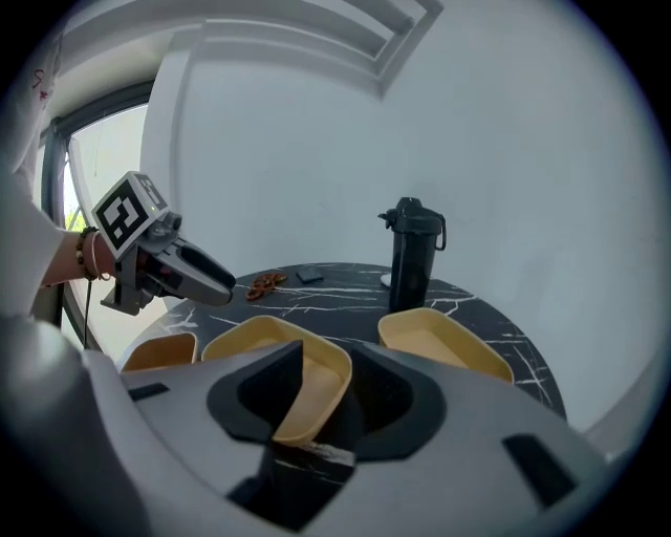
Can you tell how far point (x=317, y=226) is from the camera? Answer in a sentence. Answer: Looking through the camera, point (x=317, y=226) is about 62.9 centimetres away.
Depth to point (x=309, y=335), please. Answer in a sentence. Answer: The camera sees point (x=309, y=335) at a depth of 18.5 centimetres.
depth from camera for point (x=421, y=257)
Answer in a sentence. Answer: Point (x=421, y=257) sits 24.4 centimetres from the camera.
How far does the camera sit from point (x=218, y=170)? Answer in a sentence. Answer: The depth of point (x=218, y=170) is 40.8 centimetres.
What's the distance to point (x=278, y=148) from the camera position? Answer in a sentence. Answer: The distance from the camera to point (x=278, y=148) is 47.8 centimetres.
